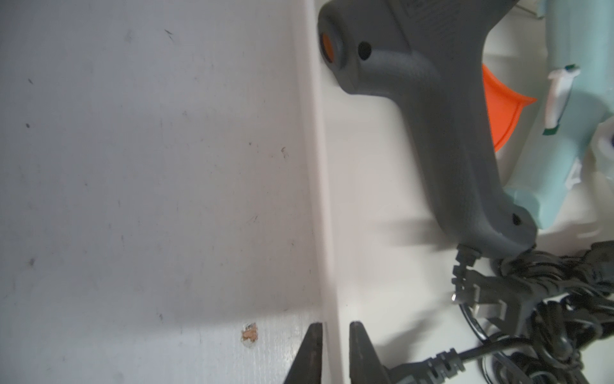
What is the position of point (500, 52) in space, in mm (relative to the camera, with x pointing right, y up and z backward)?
(113, 83, -131)

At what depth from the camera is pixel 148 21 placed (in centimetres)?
10.6

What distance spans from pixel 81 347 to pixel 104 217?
0.193 feet

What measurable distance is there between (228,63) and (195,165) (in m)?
0.05

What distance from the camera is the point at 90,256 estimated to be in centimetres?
10.3

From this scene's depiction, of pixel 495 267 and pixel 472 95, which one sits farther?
pixel 495 267

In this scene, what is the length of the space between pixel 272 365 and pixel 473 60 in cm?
18.2

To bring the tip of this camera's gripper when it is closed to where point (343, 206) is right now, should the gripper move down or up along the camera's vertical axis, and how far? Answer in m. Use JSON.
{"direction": "up", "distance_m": 0.045}

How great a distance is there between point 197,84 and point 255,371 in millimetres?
146

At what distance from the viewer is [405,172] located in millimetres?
126

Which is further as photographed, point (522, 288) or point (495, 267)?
point (495, 267)

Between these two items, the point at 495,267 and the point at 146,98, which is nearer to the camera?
the point at 146,98

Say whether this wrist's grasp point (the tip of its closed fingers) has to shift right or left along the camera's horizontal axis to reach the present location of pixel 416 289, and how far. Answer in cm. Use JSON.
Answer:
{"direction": "right", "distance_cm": 6.1}

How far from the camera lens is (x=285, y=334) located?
12.0 cm

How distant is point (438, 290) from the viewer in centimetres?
13.4

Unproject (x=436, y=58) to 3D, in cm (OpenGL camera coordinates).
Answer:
(5.7, 6.1, -10.1)

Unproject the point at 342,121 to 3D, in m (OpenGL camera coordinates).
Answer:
(0.015, 0.039, -0.119)

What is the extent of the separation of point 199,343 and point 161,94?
0.396 feet

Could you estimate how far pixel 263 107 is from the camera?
0.12m

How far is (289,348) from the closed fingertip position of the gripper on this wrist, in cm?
4.1

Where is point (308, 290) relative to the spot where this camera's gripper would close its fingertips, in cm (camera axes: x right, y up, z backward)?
(-0.4, 0.1, -2.6)

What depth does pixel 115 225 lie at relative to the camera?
104mm

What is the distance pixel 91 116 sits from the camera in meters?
0.10

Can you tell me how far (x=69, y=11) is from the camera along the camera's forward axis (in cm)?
10.0

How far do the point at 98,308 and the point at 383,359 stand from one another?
155 mm
